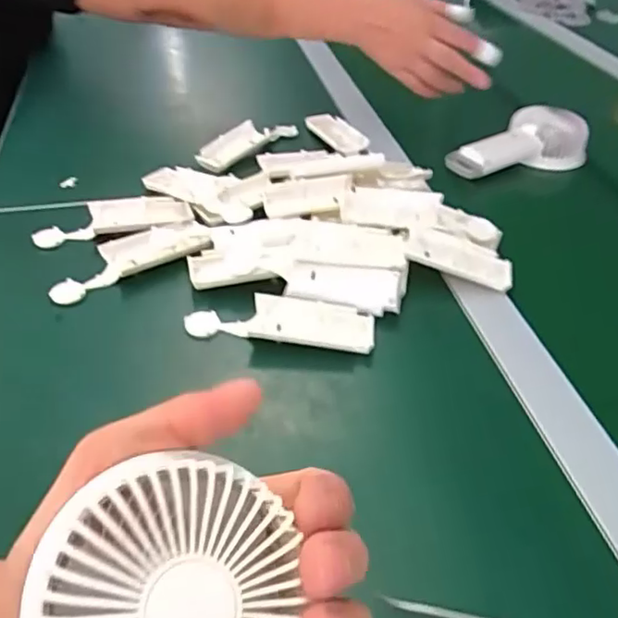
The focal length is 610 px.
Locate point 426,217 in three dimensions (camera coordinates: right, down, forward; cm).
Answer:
(10.3, -8.1, 53.4)

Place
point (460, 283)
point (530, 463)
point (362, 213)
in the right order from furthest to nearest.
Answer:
point (362, 213), point (460, 283), point (530, 463)

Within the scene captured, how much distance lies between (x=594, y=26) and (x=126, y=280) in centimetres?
107.7

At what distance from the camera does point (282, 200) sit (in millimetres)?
569

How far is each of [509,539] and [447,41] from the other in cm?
46.3

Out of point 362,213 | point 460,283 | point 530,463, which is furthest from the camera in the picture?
point 362,213

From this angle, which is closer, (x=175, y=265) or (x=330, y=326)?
(x=330, y=326)

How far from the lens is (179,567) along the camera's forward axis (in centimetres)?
17.4

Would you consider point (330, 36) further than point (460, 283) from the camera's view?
Yes

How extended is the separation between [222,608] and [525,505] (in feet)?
1.02

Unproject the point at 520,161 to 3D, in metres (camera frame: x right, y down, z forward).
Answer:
(0.226, -0.159, 0.652)

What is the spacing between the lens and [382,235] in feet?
1.64

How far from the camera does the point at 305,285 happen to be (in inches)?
18.41

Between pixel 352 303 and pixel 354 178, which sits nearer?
pixel 352 303

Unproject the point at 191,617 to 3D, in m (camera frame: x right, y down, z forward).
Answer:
(-0.032, 0.083, 0.172)

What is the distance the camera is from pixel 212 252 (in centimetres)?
50.2

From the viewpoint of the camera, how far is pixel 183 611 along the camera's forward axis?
17.1cm

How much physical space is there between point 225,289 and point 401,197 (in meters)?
0.17

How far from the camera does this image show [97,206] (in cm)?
55.4

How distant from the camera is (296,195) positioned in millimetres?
568

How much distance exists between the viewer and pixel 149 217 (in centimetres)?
55.7

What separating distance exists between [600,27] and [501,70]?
0.24 metres
